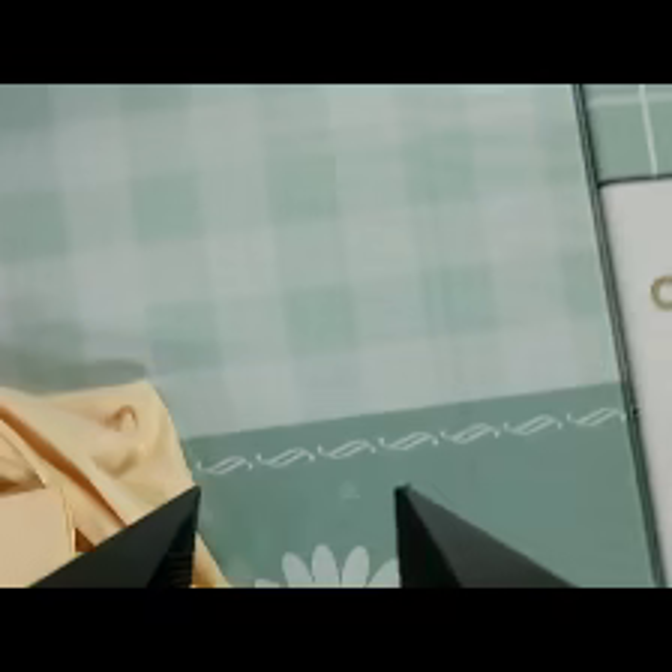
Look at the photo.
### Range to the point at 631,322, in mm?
389mm

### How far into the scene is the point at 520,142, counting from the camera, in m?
0.39m

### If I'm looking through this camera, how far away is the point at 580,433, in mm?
390mm

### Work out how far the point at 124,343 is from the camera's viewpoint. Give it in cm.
40cm

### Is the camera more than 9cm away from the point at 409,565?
yes

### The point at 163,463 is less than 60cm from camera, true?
yes

